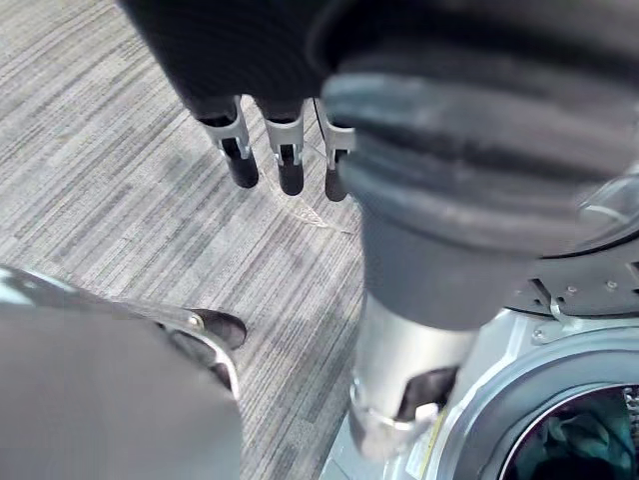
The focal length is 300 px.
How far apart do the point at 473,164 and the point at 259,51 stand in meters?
0.04

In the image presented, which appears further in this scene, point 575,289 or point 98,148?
point 98,148

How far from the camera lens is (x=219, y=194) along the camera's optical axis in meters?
0.60

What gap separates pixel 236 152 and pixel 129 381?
0.325ft

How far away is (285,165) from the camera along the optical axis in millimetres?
147

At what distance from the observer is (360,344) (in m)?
0.08

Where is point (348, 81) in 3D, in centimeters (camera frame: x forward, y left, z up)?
(5.1, -0.4, 2.8)

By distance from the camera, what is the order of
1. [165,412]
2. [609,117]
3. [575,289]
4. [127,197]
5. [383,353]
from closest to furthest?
[609,117], [383,353], [165,412], [575,289], [127,197]

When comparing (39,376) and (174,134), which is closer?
(39,376)

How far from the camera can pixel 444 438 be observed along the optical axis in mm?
362

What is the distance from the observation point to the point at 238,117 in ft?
0.33

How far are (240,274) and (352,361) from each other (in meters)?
0.29

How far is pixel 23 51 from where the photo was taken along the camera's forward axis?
0.54 m

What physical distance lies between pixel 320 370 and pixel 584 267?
467mm

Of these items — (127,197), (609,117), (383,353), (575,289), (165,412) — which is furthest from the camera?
(127,197)

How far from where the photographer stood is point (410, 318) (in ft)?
0.22

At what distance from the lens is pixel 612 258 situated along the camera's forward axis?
24.1 centimetres

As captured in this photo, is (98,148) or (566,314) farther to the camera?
(98,148)

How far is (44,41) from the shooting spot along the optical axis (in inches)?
21.80

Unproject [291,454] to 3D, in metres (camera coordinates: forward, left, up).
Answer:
(0.548, 0.066, -0.373)

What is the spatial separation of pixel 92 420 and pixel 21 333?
3.5 centimetres

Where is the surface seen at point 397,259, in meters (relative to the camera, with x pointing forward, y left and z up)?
(0.061, -0.014, -0.002)

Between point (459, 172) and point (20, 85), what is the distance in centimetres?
78.8
